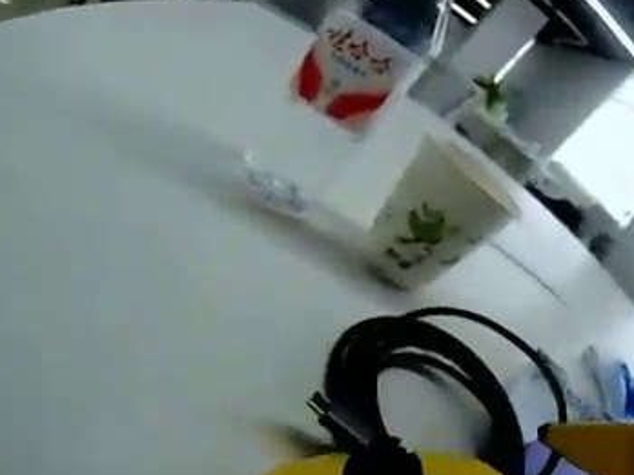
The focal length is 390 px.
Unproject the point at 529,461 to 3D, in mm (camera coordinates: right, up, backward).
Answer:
(108, -114, -152)

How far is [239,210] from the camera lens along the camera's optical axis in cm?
20.5

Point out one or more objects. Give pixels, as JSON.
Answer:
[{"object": "white table", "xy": [24, 299]}, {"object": "coiled black cable", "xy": [434, 390]}]

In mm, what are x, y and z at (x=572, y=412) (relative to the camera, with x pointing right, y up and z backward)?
(173, -116, -201)

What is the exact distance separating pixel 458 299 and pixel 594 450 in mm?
165

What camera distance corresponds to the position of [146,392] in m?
0.109

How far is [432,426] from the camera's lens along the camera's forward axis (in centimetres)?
15.8

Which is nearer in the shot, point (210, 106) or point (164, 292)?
point (164, 292)

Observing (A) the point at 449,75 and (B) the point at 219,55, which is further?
(A) the point at 449,75

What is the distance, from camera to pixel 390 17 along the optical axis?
0.158 m

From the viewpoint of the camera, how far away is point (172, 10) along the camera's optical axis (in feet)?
1.452

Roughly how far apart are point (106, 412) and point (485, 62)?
593.7cm

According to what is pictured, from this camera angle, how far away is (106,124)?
7.73 inches

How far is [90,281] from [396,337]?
0.451ft

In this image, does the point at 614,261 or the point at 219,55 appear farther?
the point at 614,261

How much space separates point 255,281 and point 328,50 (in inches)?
4.45

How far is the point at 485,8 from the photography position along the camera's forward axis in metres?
4.610

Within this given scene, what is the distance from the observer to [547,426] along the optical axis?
124mm
